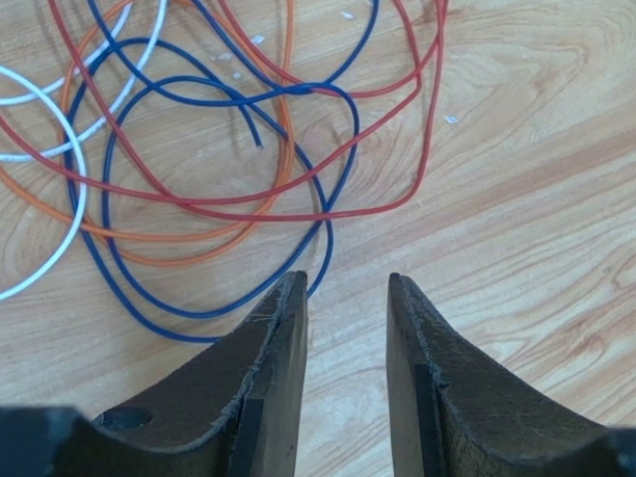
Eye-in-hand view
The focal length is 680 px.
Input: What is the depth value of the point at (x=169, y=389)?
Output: I'd estimate 3.4 in.
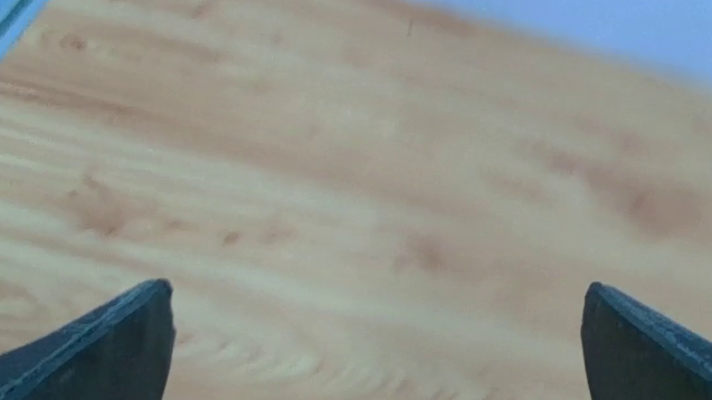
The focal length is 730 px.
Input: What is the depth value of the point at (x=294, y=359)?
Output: I'd estimate 14.6 in.
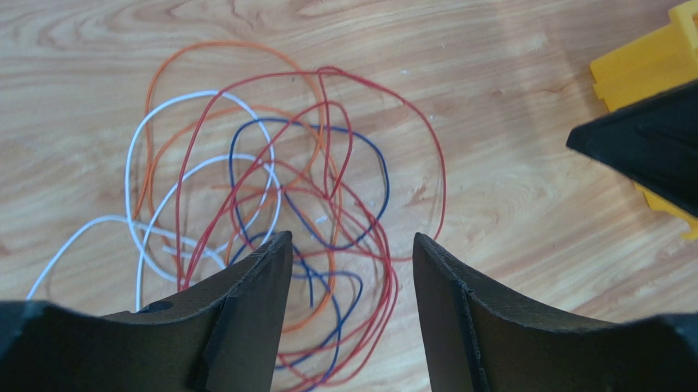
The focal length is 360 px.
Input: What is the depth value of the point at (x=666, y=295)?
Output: I'd estimate 12.6 in.
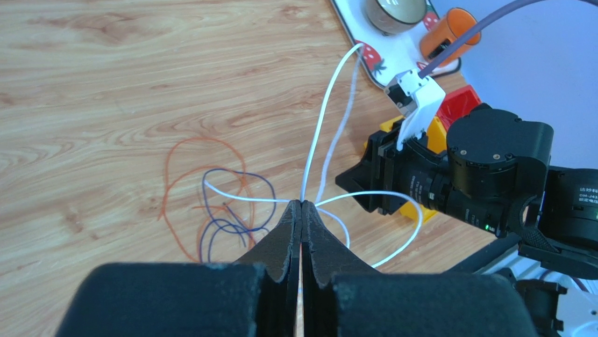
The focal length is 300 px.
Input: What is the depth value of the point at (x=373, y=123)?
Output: I'd estimate 22.4 in.
